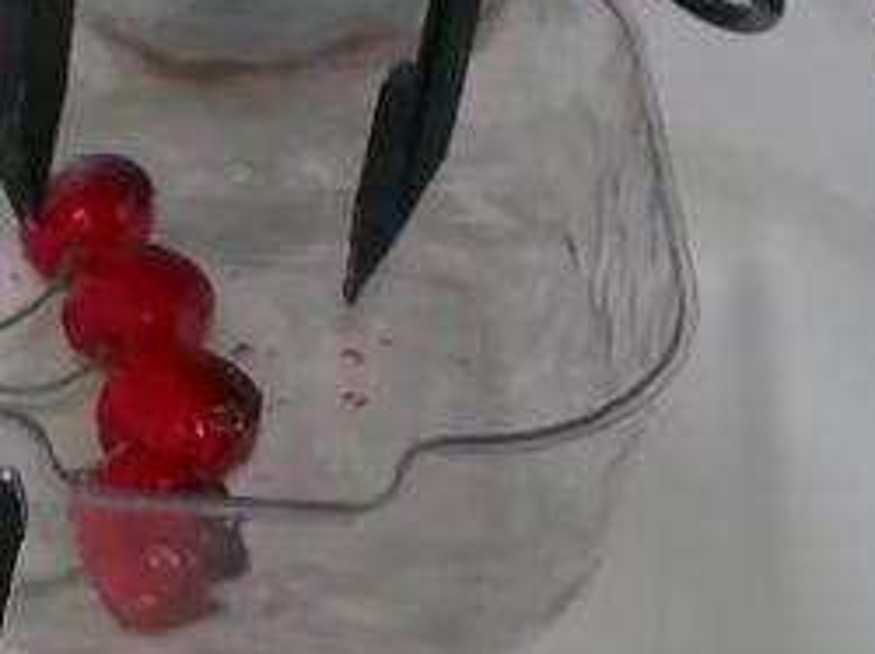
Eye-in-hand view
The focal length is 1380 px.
What is the real-world size of the cherry near 96,208 at its longest, in inches? Answer: 1.2 in
Say the depth of the cherry near 96,208. Report lengths in inches. Answer: 12.2 in
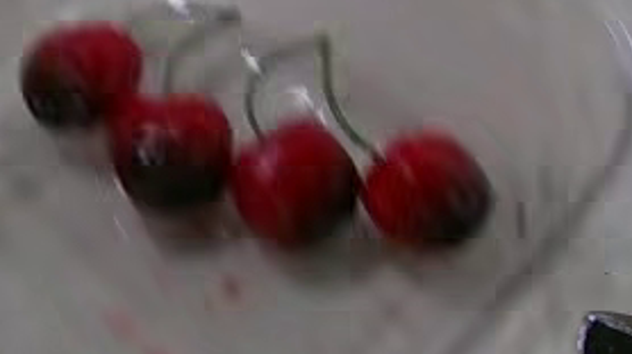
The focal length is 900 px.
Say the depth of the cherry near 80,71. Report lengths in inches. Answer: 8.6 in
